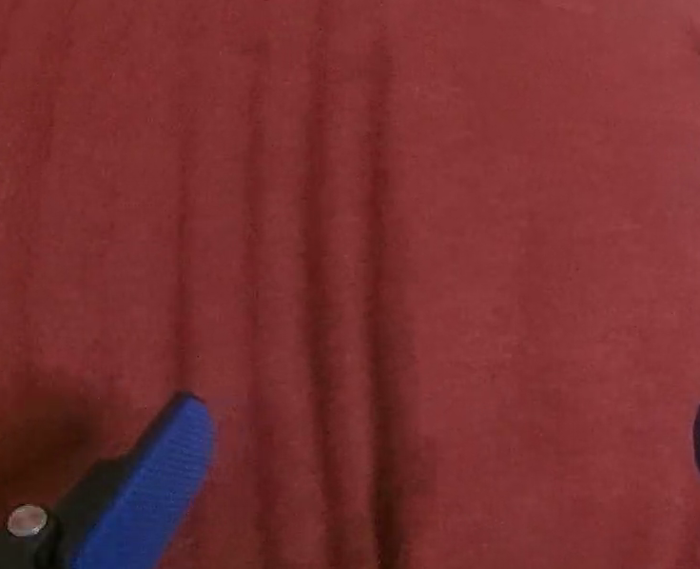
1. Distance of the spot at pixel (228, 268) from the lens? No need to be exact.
17 cm or so.
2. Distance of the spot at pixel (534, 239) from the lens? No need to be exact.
22 cm or so.
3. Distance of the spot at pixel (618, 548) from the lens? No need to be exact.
21 cm or so.
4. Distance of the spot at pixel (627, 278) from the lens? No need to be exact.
23 cm or so.
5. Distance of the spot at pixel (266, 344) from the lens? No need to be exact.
17 cm or so.
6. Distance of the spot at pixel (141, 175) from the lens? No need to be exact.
17 cm or so.
